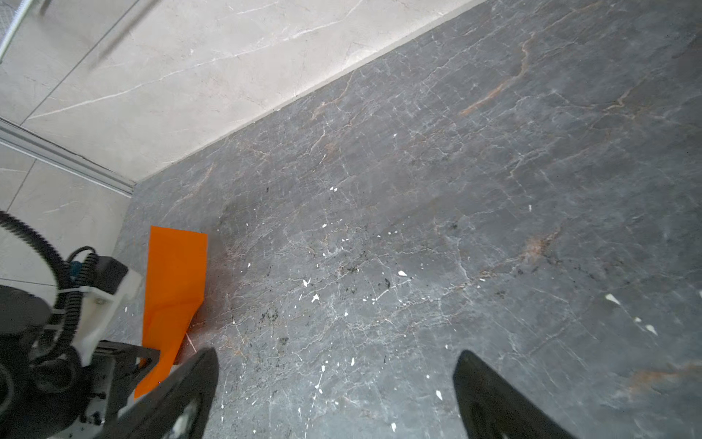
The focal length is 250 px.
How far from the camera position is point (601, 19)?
0.264 meters

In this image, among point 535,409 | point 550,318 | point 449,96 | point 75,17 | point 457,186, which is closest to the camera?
point 535,409

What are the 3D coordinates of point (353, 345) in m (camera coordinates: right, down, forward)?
(0.019, 0.127, 0.266)

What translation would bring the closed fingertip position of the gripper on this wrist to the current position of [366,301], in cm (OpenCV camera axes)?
(3.5, 3.5, 18.1)

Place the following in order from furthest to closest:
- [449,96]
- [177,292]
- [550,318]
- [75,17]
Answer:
[75,17] > [177,292] > [449,96] > [550,318]

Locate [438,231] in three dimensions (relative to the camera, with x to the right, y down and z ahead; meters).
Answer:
(0.111, 0.011, 0.266)

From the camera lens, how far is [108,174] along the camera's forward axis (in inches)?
27.33

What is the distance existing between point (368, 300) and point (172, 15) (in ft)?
1.641

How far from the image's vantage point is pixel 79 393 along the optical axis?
0.219m

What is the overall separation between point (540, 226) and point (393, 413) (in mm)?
210

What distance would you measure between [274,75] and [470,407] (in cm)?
52.9

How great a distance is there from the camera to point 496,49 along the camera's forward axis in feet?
1.016

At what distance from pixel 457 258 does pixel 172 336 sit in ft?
1.289

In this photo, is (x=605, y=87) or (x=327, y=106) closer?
(x=605, y=87)

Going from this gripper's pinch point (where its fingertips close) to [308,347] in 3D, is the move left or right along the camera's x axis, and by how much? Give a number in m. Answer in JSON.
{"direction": "left", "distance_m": 0.031}

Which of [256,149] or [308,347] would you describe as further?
[256,149]

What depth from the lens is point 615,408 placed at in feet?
0.558

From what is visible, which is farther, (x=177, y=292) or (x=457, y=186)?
(x=177, y=292)

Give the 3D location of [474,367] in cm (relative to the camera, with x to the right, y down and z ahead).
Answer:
(4.5, 4.5, 8.0)

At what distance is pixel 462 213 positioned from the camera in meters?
0.261

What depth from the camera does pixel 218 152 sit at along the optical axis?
0.546m

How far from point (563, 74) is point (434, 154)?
147mm

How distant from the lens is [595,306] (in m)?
0.191

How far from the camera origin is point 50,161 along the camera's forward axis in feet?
2.001

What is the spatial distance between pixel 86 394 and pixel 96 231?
0.625 metres

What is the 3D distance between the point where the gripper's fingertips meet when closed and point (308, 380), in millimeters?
218

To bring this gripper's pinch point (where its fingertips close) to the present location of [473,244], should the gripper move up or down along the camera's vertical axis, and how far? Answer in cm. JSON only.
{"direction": "up", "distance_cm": 2.8}
